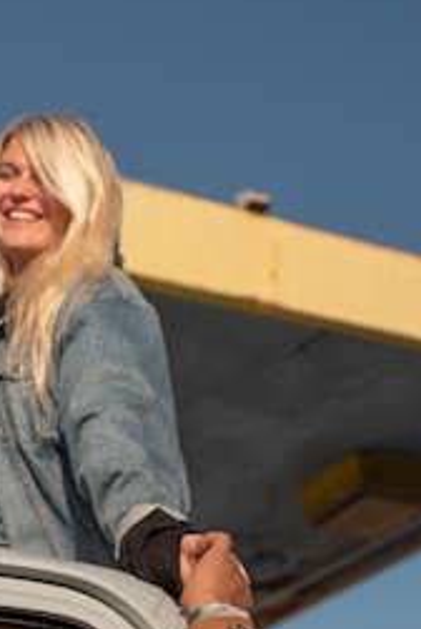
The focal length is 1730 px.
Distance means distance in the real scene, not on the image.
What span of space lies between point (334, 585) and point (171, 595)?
22.3 ft

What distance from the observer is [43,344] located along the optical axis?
284cm

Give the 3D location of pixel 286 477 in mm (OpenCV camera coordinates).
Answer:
(349, 740, 7864)

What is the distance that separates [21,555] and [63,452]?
0.60m

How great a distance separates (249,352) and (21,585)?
14.9ft

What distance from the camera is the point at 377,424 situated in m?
7.42

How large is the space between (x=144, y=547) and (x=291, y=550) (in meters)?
6.31

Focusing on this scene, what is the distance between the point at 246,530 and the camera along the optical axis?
837 cm

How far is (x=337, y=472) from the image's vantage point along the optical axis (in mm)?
7837

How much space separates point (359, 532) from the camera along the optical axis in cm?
810

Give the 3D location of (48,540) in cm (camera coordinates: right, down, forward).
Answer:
(-26, 36, 276)

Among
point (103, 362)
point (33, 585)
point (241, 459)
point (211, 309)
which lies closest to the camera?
point (33, 585)

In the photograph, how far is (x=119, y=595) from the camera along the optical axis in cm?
219

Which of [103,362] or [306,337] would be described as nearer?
[103,362]

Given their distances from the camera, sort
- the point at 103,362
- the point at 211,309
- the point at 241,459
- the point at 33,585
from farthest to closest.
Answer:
the point at 241,459, the point at 211,309, the point at 103,362, the point at 33,585

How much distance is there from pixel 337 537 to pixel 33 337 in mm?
5633

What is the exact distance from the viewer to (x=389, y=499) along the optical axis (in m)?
7.73

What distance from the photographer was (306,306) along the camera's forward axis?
639cm

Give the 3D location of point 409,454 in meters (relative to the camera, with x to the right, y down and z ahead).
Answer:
(0.89, 0.63, 7.78)

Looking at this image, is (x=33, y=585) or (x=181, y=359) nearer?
(x=33, y=585)

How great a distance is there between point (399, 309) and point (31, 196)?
3.60m

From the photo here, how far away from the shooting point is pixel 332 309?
646cm

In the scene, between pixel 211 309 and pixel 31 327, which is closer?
pixel 31 327
